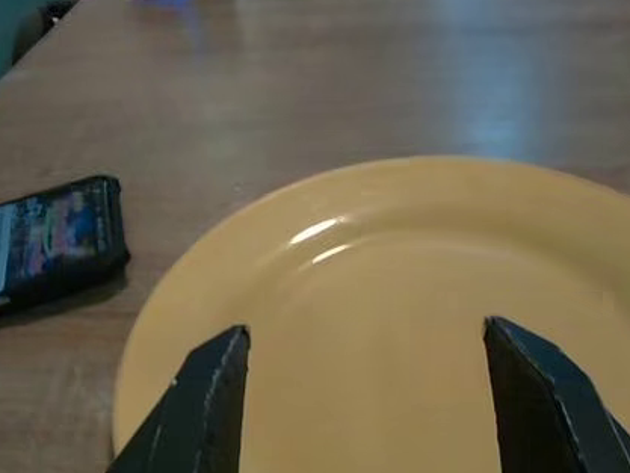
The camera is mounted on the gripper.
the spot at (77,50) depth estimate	19in
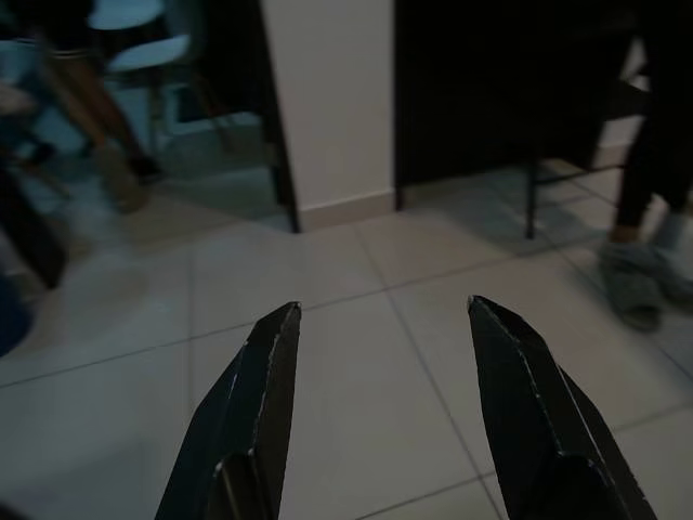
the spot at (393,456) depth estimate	34in
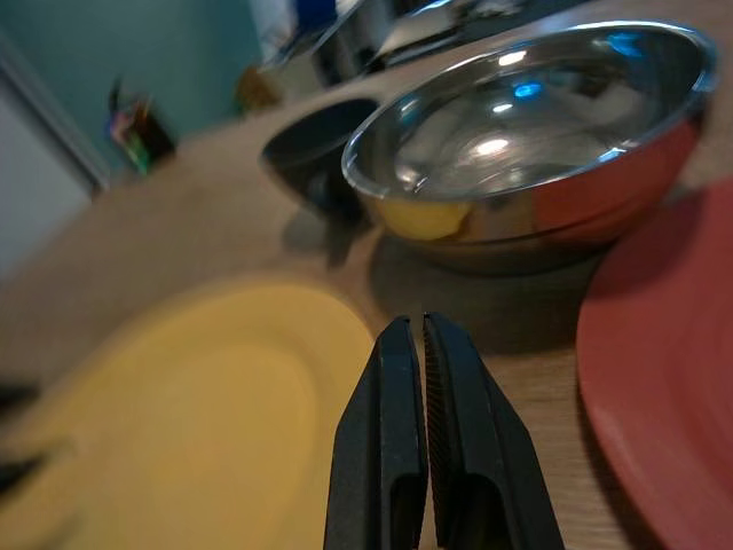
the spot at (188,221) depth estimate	18in
